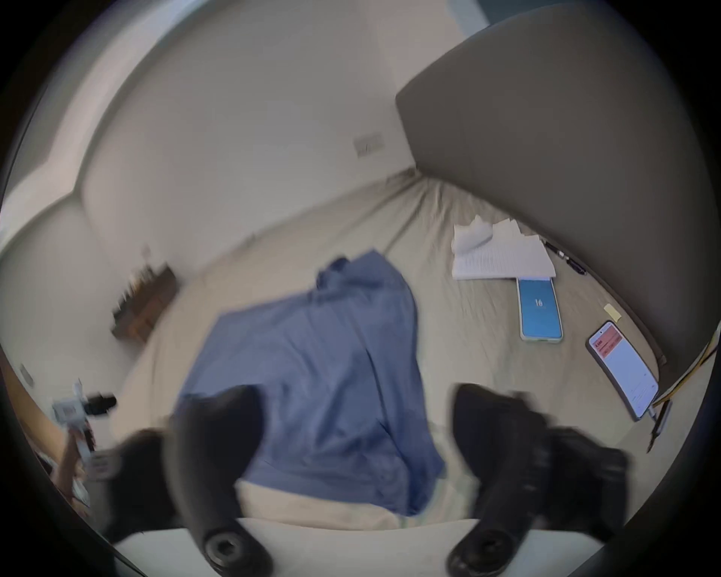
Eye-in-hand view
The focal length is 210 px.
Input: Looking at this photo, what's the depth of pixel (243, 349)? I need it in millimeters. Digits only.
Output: 492
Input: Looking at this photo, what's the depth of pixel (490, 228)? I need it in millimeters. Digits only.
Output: 439
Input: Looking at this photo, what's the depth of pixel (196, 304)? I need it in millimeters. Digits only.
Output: 936
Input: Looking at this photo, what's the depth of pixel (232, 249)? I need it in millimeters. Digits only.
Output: 1485
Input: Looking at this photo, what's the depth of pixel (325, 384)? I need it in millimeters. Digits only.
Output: 336
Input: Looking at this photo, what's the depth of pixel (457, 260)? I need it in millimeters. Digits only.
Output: 439
